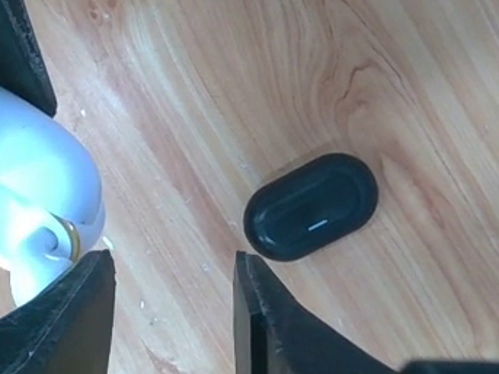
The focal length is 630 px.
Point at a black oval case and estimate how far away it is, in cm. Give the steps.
Position in the image: (313, 204)
Edges: (247, 238), (372, 176)
Apparent size = √((372 − 247)² + (238 − 176)²) = 140 px
Physical size ≈ 6.6 cm
Distance = focal length × physical size / apparent size = 630 × 6.6 / 140 = 29.7 cm
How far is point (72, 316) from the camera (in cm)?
10.4
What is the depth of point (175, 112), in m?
0.325
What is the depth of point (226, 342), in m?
0.332
